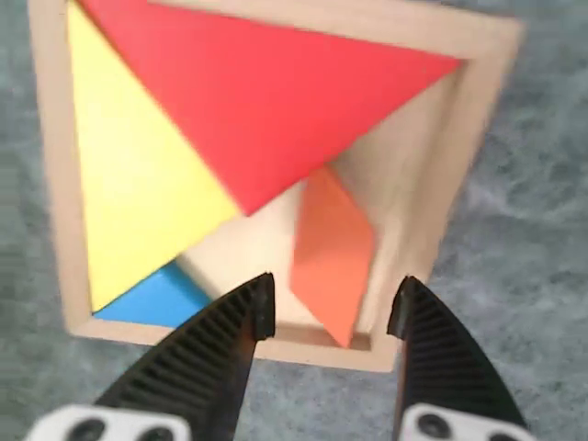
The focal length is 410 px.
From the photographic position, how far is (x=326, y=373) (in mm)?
169

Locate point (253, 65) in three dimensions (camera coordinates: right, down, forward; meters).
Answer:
(-0.013, -0.040, 0.106)

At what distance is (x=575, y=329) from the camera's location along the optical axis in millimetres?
156

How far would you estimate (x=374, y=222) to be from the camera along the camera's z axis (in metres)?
0.135

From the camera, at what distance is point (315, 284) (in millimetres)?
143

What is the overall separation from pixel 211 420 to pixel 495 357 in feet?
0.415

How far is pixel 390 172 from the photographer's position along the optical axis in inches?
5.00

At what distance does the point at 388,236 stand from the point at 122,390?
0.089 m

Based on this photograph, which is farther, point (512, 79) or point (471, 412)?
point (512, 79)

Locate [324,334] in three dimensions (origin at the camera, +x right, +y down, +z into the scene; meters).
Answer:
(0.008, 0.043, 0.156)

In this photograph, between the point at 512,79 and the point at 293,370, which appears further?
the point at 293,370

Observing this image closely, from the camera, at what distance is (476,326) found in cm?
15.7

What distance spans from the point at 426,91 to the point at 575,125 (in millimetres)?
47

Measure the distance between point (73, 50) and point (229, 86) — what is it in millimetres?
42

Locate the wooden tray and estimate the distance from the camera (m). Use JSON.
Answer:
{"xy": [482, 120], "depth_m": 0.113}

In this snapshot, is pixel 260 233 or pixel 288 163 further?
pixel 260 233

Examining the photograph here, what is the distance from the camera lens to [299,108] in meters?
0.111

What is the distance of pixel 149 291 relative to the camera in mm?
141
